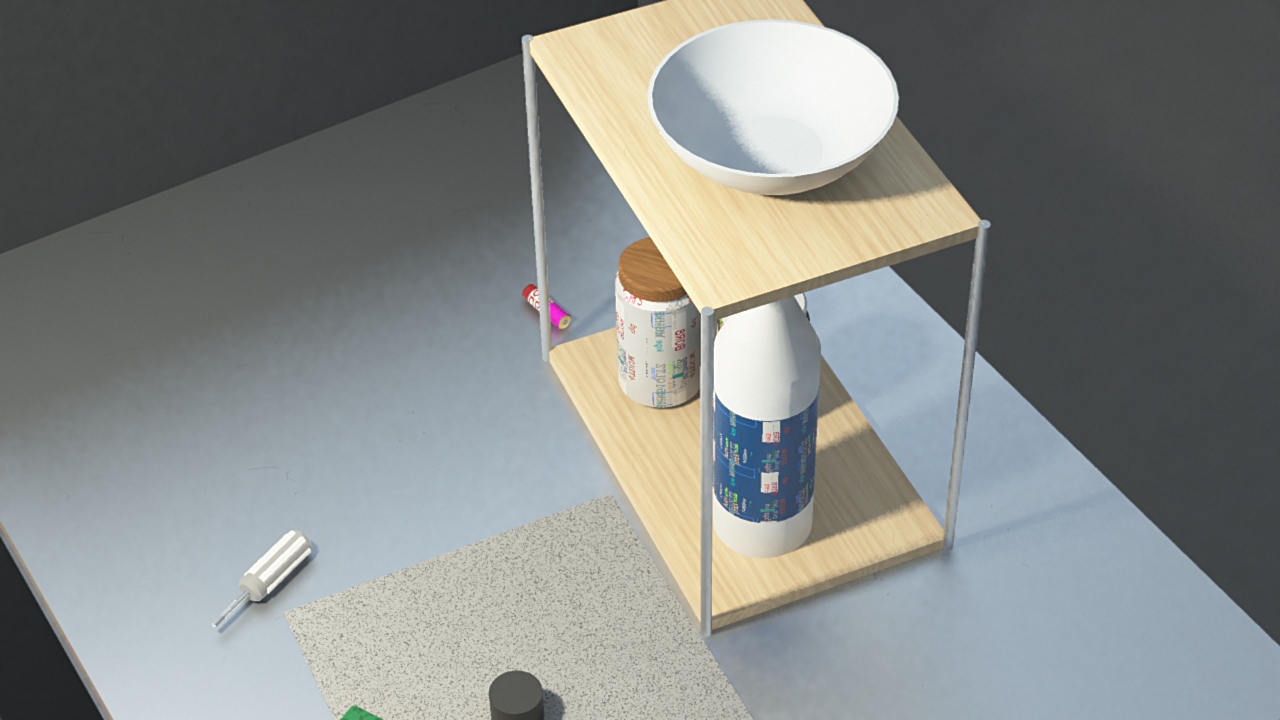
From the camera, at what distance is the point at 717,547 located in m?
1.813

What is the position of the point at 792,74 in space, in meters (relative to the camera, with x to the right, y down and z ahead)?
(0.107, -0.200, 1.676)

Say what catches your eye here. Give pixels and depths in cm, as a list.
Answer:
- bottle [765, 429]: 170.5 cm
- battery [555, 309]: 199.6 cm

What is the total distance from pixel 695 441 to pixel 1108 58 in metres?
2.069

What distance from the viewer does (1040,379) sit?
10.720 feet

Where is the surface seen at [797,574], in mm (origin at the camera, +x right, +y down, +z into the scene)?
(118, 161, 1793)

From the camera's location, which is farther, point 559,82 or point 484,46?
point 484,46

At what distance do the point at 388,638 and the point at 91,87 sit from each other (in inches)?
22.66

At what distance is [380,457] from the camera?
1.900 meters

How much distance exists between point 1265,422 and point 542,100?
54.85 inches

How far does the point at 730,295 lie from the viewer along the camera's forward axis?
1547 millimetres

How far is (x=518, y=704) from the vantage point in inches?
66.51

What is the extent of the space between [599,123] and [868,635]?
428 millimetres

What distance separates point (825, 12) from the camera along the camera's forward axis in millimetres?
3862

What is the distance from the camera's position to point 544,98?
2.217 m

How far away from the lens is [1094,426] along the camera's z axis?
126.12 inches

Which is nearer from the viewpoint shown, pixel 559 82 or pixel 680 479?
pixel 559 82
